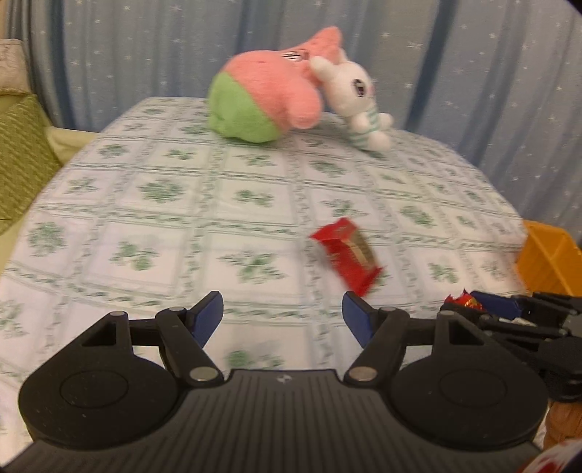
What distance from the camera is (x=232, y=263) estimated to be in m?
0.224

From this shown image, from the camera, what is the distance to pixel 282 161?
363mm

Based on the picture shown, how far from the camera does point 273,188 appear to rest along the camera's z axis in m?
0.312

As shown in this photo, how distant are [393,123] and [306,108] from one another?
42.4 cm

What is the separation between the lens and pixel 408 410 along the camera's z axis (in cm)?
4.5

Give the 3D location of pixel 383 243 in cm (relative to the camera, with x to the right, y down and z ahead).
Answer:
(10.7, 1.4, 27.7)

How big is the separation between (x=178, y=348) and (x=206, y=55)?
79.9 cm

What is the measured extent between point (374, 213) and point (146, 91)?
2.672 ft

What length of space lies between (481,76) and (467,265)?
633 millimetres

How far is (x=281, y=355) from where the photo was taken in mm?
173

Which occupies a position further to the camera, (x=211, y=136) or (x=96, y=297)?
(x=211, y=136)

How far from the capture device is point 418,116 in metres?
0.678

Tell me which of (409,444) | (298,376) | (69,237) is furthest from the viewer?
(69,237)

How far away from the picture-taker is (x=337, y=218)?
0.957 ft

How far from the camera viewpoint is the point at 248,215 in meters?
0.270

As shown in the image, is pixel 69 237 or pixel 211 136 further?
pixel 211 136

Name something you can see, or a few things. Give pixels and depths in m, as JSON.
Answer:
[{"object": "white bunny plush", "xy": [359, 102], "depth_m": 0.382}, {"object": "red snack packet", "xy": [347, 254], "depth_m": 0.223}, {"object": "pink-and-green plush", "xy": [265, 95], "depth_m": 0.323}, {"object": "candy", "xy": [465, 301], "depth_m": 0.189}]

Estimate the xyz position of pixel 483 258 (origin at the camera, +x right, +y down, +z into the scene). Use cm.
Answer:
(26.7, 3.8, 29.1)
